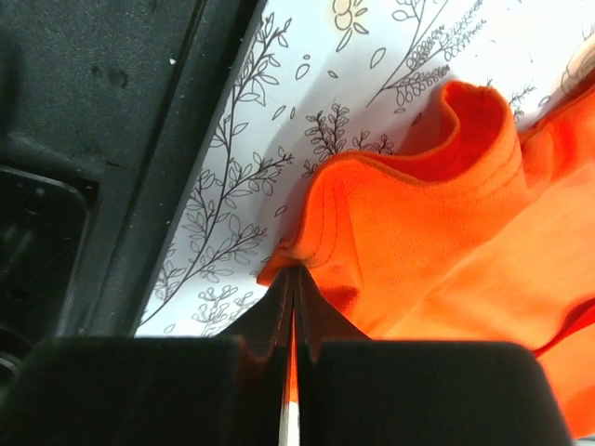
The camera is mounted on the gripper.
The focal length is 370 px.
**Which is the far one, the spot at pixel (510,391) or the black rail @ (92,139)? Use a full sentence.**
Between the black rail @ (92,139) and the spot at pixel (510,391), the one that lies farther from the camera is the black rail @ (92,139).

**Which is the far one, the spot at pixel (428,219) or the spot at pixel (169,50)? Use a full sentence.**
Between the spot at pixel (169,50) and the spot at pixel (428,219), the one that lies farther from the camera is the spot at pixel (428,219).

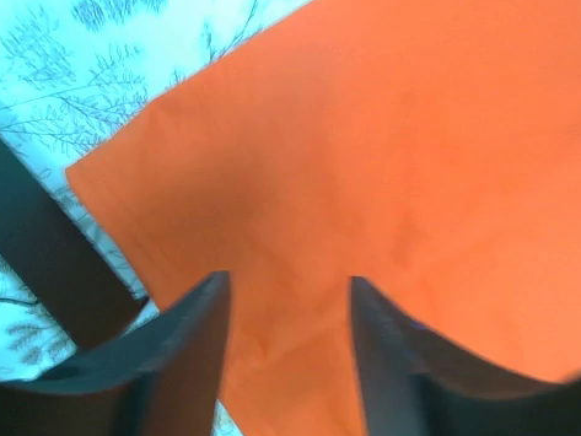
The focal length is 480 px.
**Which is the far one, the spot at pixel (242,370) or the spot at pixel (267,73)? Use a full sentence.**
Between the spot at pixel (267,73) and the spot at pixel (242,370), the one that lies farther from the camera is the spot at pixel (242,370).

**Which is the far one, the spot at pixel (444,430) or the spot at pixel (543,275)? Use a full sentence.**
Between the spot at pixel (543,275) and the spot at pixel (444,430), the one that lies farther from the camera is the spot at pixel (543,275).

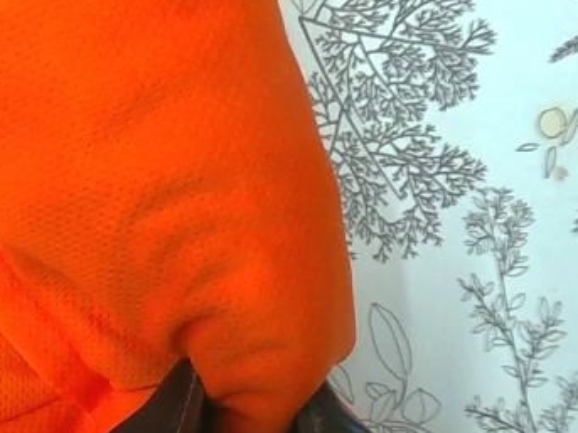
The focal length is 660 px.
**Which is the far one, the spot at pixel (140,390) or the spot at pixel (243,201)? Use a full sentence.**
Between the spot at pixel (243,201) and the spot at pixel (140,390), the one that lies farther from the camera is the spot at pixel (140,390).

**Which is the far one, the spot at pixel (90,369) or the spot at pixel (398,197)? Use a full sentence.**
Between the spot at pixel (398,197) and the spot at pixel (90,369), the one that lies farther from the camera is the spot at pixel (398,197).

